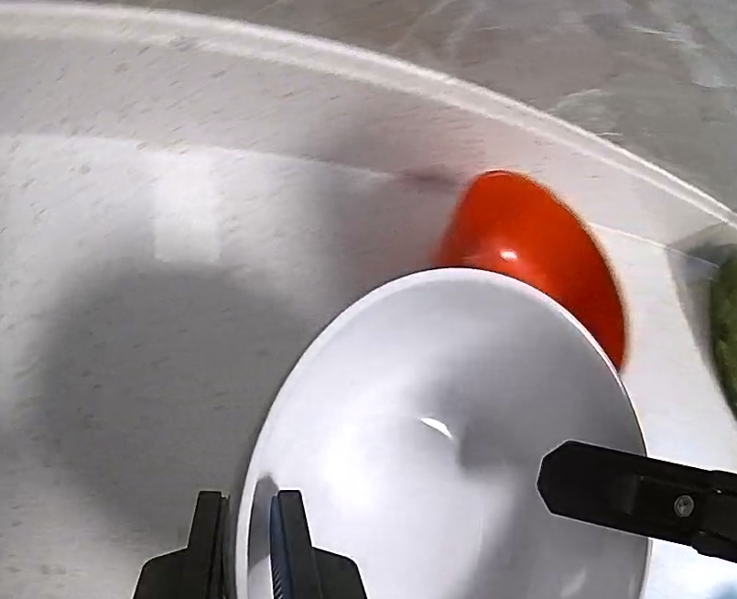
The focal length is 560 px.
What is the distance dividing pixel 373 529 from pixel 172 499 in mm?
77

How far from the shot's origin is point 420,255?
0.31 metres

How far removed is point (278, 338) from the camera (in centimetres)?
23.5

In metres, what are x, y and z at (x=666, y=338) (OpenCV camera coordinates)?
(0.270, 0.024, 0.454)

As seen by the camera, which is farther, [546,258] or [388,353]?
[546,258]

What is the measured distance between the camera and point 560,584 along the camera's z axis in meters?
0.15

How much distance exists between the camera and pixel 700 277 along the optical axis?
583mm

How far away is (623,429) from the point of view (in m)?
0.16

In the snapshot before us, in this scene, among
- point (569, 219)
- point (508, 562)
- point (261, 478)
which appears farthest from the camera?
point (569, 219)

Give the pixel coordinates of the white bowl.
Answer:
(449, 458)

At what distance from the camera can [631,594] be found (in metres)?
0.14

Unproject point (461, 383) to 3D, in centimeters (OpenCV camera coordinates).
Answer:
(2.8, 2.4, 16.4)

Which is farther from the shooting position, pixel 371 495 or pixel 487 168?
pixel 487 168

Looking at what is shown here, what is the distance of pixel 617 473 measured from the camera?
14.1 cm

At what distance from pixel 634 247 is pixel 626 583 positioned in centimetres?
40.2

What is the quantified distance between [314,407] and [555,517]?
0.294 ft

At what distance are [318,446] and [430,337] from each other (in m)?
0.04

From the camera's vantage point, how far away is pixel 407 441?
0.525 ft
